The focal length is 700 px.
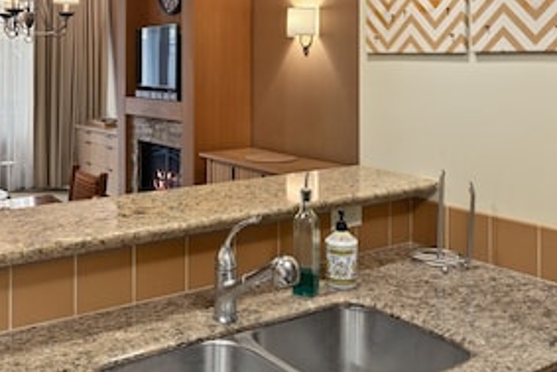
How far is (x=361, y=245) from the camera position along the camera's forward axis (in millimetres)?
2026

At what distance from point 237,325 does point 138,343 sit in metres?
0.23

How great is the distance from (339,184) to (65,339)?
3.17 ft

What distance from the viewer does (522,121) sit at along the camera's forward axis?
6.28 feet

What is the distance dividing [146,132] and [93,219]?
173 inches

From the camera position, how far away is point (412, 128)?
2.18m

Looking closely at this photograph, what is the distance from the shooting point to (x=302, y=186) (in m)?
2.01

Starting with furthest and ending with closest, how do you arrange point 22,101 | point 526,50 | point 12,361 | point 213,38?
1. point 22,101
2. point 213,38
3. point 526,50
4. point 12,361

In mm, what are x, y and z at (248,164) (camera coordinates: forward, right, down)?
(4626, -206, -146)

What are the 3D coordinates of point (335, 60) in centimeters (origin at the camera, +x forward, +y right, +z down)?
(458, 36, -82)

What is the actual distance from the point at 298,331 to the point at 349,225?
0.45m

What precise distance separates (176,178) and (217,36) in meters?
1.20

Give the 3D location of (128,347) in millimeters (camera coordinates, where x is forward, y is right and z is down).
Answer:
(1329, -291, 311)

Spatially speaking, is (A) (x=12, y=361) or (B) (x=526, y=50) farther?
(B) (x=526, y=50)

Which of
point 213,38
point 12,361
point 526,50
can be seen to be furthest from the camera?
point 213,38

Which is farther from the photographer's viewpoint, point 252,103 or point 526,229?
point 252,103

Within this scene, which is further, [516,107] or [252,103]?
[252,103]

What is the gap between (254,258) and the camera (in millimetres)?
1730

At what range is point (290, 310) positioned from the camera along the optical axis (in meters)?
1.60

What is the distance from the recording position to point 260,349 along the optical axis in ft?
4.81

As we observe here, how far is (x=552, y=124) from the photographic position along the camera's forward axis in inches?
73.1

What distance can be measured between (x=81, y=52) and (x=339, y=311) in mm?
6888

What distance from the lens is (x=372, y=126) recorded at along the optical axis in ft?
7.54
